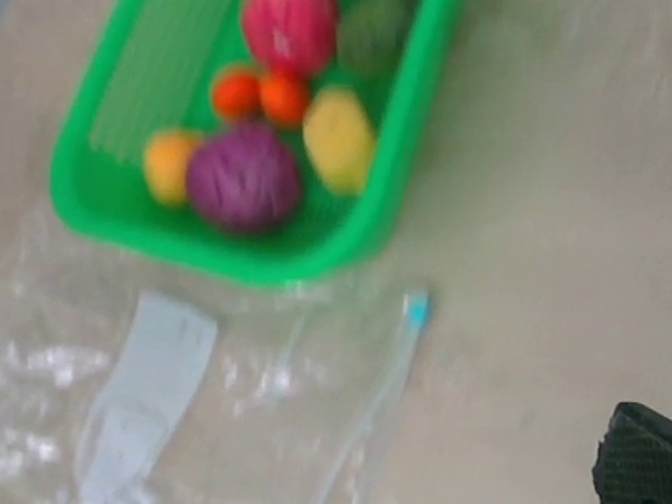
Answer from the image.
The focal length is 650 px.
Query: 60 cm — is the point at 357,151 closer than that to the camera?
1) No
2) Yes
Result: 2) Yes
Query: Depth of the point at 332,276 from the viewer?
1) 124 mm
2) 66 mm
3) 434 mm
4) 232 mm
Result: 3) 434 mm
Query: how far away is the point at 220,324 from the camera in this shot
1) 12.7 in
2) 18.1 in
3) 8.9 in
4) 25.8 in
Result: 2) 18.1 in
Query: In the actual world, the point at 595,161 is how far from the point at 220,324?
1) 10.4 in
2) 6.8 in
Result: 1) 10.4 in
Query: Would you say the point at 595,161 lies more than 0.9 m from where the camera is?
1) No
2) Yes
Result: 1) No
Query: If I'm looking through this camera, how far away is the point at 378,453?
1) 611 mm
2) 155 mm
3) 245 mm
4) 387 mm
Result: 4) 387 mm
